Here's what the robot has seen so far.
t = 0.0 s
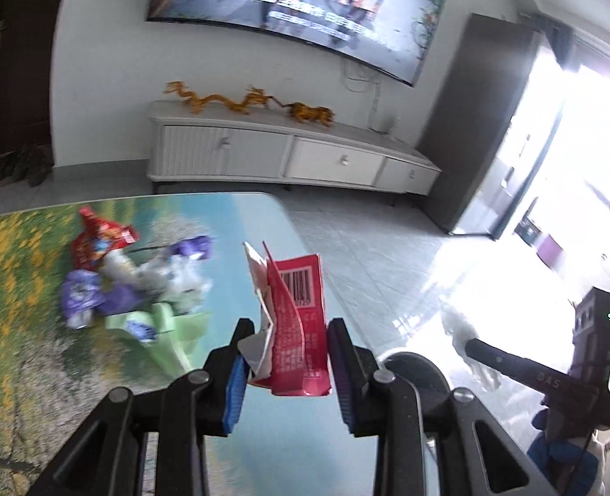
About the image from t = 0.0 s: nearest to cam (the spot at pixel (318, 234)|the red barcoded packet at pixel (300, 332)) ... the red barcoded packet at pixel (300, 332)
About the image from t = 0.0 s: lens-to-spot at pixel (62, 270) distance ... 0.235 meters
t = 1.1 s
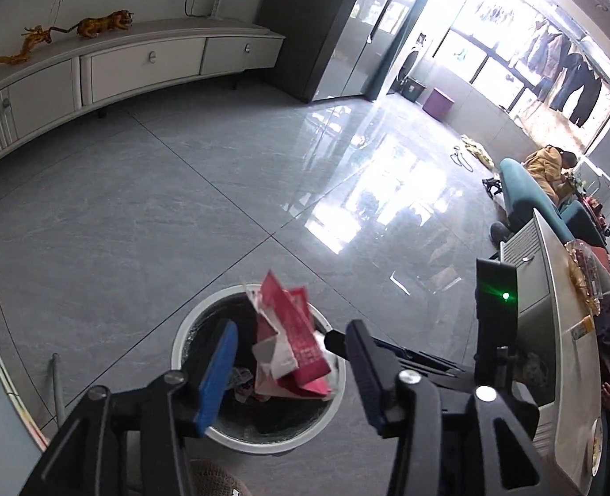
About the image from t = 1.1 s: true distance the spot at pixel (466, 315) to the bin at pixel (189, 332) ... 1.066 meters
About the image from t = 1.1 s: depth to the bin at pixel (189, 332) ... 0.339 meters
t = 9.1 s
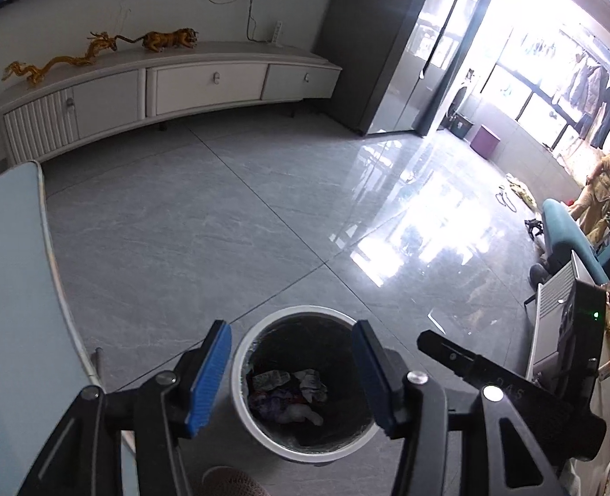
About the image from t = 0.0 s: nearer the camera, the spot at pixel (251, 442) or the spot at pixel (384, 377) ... the spot at pixel (384, 377)
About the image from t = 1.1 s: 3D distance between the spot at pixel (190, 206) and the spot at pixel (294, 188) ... 0.396 meters
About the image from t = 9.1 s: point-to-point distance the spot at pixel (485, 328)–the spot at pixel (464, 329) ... 0.149 meters
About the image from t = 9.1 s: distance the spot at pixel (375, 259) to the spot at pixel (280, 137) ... 0.811 meters
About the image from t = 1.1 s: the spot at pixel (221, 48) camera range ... 1.041 meters
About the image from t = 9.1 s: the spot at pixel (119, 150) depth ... 0.927 meters
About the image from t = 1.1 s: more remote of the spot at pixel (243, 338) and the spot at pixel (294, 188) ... the spot at pixel (294, 188)
